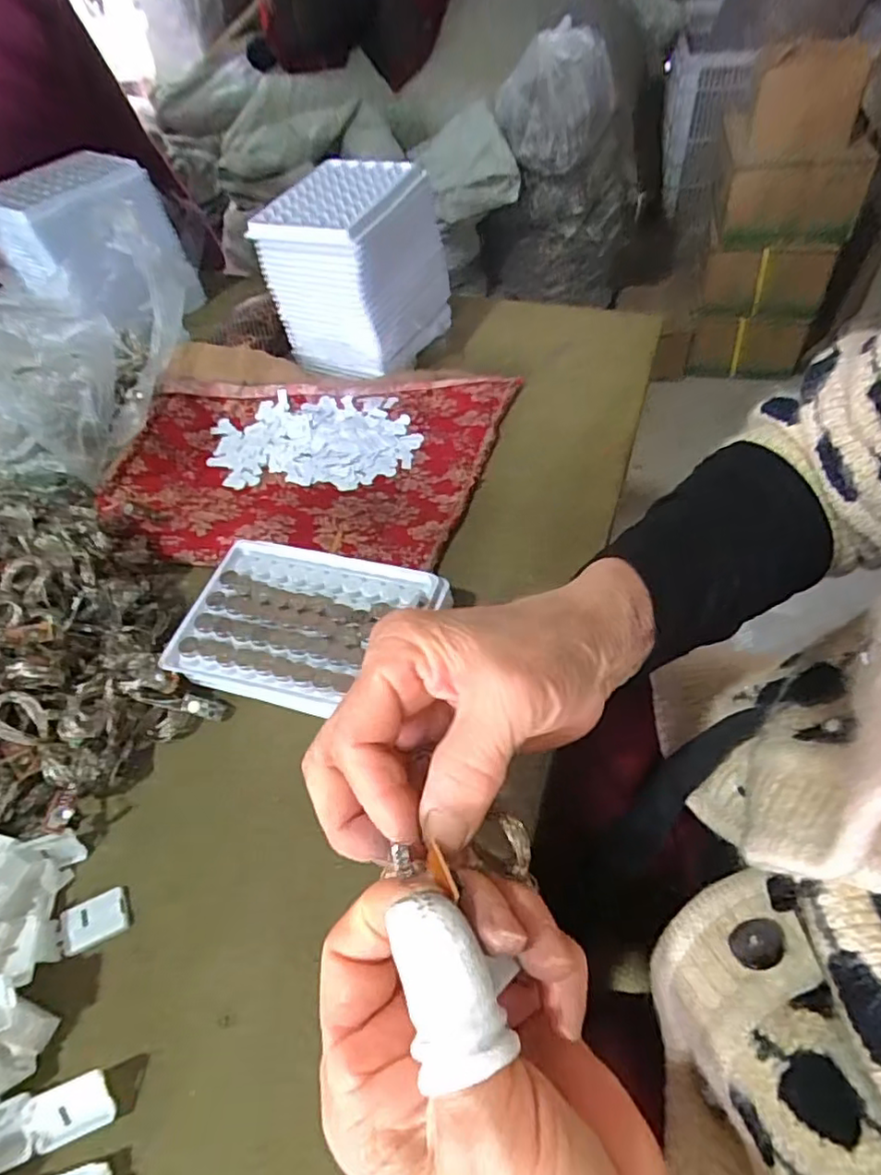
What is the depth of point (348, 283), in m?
0.466
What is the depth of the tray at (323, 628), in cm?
34.8
